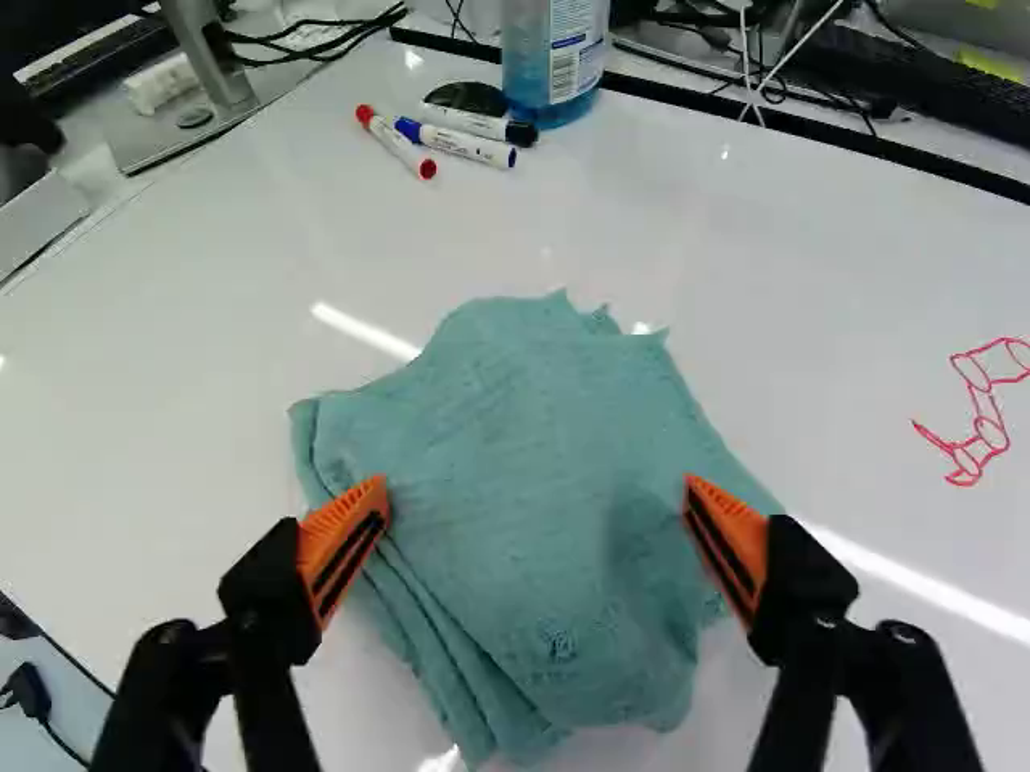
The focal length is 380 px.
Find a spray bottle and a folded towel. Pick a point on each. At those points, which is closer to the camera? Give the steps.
Spray bottle: at (552, 57), depth ≈ 32.4 cm
Folded towel: at (549, 467), depth ≈ 16.4 cm
Depths: 16.4 < 32.4
Answer: folded towel
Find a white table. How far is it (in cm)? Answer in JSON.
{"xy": [803, 304], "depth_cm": 27.0}
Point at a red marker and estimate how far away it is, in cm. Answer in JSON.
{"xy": [398, 142], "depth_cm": 34.3}
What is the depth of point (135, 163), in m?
0.41
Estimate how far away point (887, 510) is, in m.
0.20
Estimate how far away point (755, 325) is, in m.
0.26
